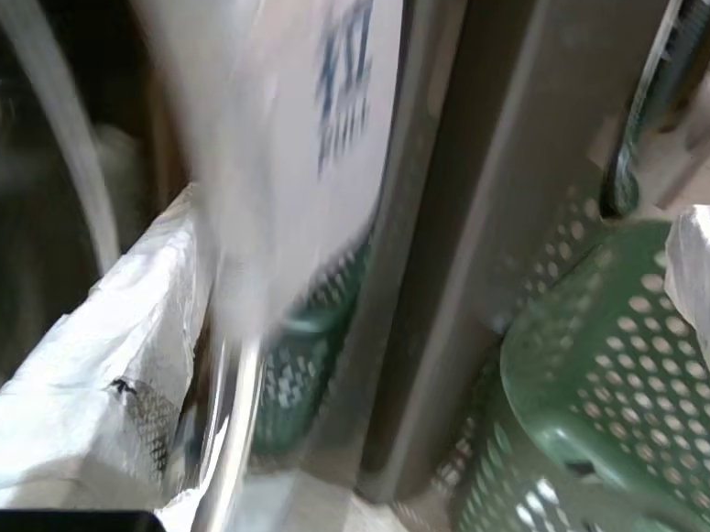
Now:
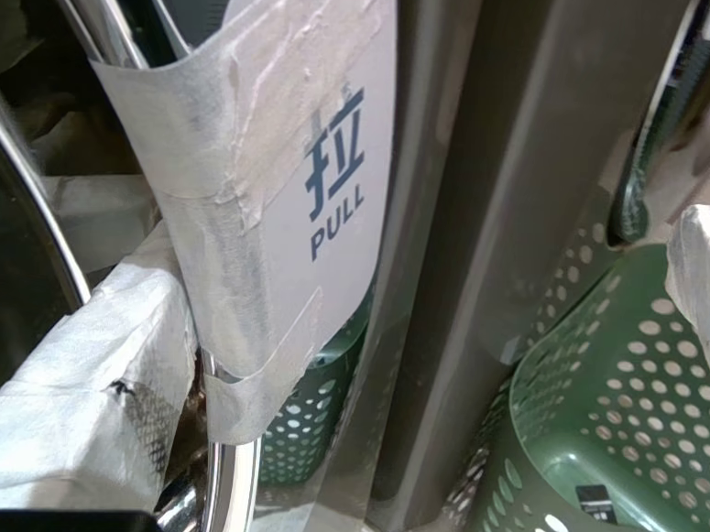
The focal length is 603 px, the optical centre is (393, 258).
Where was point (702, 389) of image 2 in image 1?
[689, 365]
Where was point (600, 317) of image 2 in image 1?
[590, 292]
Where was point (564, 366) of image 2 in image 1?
[553, 341]
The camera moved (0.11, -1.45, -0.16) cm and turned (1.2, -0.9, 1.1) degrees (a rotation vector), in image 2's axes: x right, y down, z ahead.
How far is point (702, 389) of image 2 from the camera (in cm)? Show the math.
In image 1: (689, 365)
Lens distortion: small
Without the rotation = (689, 365) rotated by (-1.2, 0.9, -1.1) degrees = (704, 373)
Disparity in y = 373 − 389 = -16 px
Pixels from centre = 373 − 258 = 115 px
Depth = (focal length × move down − pixels from centre × move ahead) ÷ disparity = (603 × (-1.45) − 115 × (-0.16)) ÷ (-16) = (-874.35 − (-18.4)) ÷ (-16) = -855.95 ÷ (-16) = 53.5 cm
